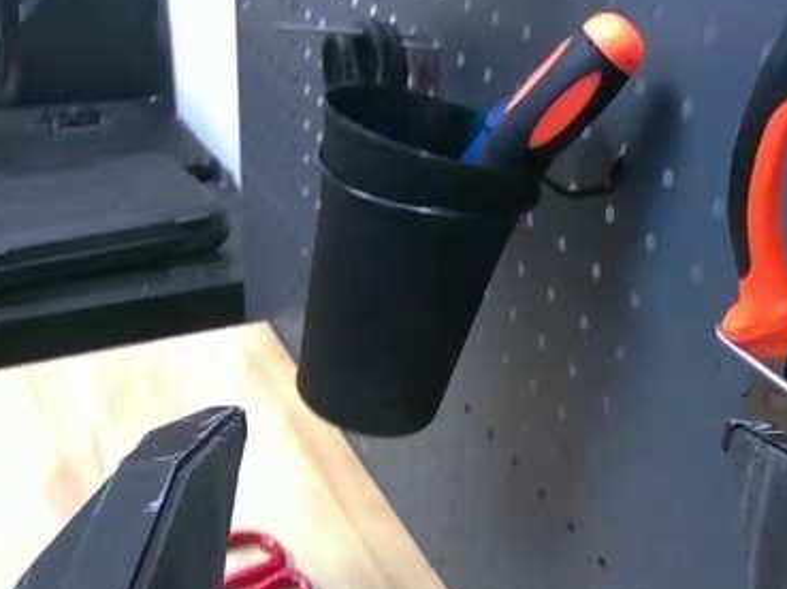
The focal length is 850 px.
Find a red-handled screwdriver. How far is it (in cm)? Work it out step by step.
Position in the image: (589, 67)
Endpoints: (533, 75), (584, 126)
Span in the image = sqrt((584 - 533)**2 + (126 - 75)**2) = 72 px
True span ~ 2.4 cm
Depth = focal length * true span / span in the image = 850 * 2.4 / 72 = 28.3 cm
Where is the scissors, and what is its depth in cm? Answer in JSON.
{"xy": [257, 583], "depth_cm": 52.4}
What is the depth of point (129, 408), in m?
0.647
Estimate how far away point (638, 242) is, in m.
0.317
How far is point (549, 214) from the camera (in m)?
0.363
